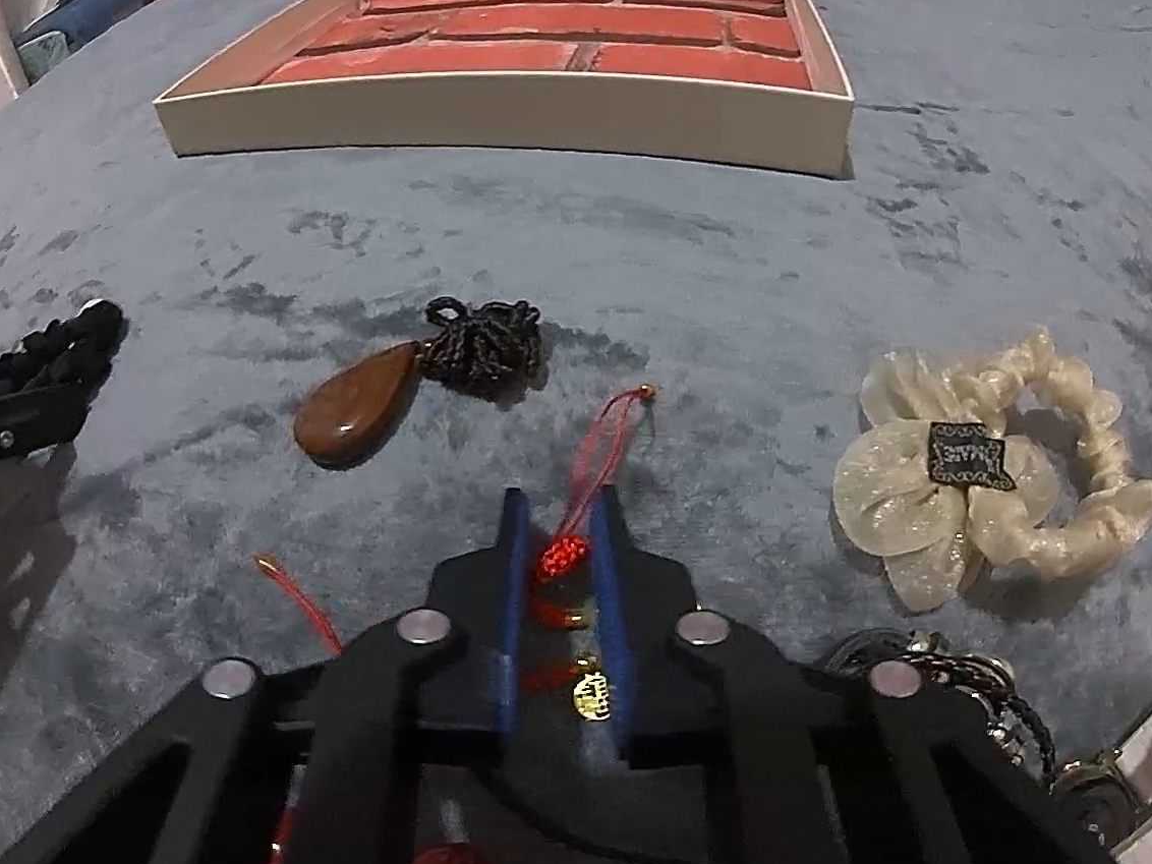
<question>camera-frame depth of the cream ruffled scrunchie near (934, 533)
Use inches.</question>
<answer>Approx. 4.5 in</answer>
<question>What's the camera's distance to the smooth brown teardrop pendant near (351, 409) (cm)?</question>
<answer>Approx. 15.0 cm</answer>
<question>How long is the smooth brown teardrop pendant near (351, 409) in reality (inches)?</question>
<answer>Approx. 1.4 in</answer>
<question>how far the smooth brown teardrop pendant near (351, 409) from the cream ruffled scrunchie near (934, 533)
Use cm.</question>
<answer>Approx. 14.0 cm</answer>
